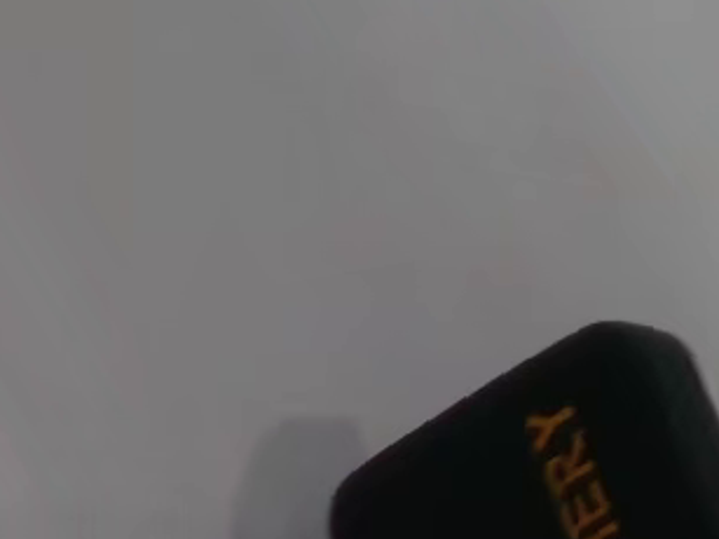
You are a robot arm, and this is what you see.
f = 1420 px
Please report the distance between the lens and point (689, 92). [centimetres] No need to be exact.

35 cm

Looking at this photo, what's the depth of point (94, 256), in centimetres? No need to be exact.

27 cm

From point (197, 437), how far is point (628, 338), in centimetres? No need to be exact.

9 cm

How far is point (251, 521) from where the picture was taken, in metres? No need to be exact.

0.25 m

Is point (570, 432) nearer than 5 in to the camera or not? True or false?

false

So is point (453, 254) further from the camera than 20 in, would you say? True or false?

false

